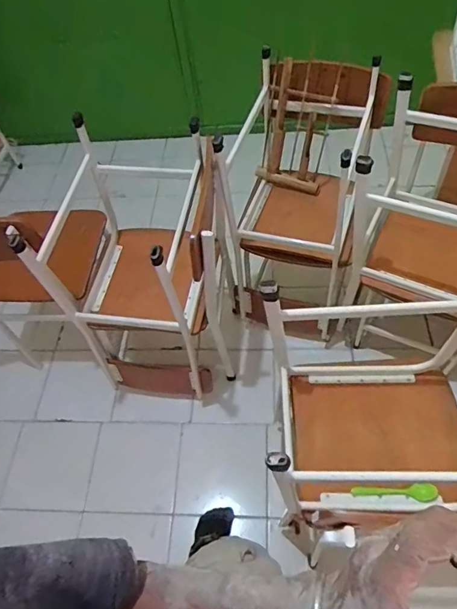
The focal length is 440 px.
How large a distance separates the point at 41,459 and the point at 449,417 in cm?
140.8

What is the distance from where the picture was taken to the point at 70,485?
5.306ft

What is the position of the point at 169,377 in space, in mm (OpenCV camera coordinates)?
(-226, 278, 1672)

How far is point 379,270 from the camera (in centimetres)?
131.5

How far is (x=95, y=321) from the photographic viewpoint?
1.267 meters

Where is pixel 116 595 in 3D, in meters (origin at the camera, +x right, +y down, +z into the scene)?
(-0.090, 0.235, 0.353)

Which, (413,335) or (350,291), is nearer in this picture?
(350,291)

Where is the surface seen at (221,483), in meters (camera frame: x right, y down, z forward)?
(-0.023, 0.608, 1.488)

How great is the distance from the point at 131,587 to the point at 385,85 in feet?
4.590

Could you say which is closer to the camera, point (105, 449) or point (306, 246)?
point (306, 246)

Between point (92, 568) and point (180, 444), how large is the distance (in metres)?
1.303

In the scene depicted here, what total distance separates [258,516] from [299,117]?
1289 millimetres

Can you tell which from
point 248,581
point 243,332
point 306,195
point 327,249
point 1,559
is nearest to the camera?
point 1,559

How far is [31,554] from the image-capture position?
12.55 inches

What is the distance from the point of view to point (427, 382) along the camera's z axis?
1.113m

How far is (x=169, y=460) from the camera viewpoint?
1.577 m

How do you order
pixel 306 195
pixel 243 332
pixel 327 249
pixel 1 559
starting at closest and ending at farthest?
pixel 1 559
pixel 327 249
pixel 306 195
pixel 243 332

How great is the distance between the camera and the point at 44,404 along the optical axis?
1714mm

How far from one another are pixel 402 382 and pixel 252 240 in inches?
24.77

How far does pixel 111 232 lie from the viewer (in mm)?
1529

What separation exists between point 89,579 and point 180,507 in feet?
4.017

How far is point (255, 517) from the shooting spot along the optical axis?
1.411 meters

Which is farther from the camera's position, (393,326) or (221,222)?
(393,326)
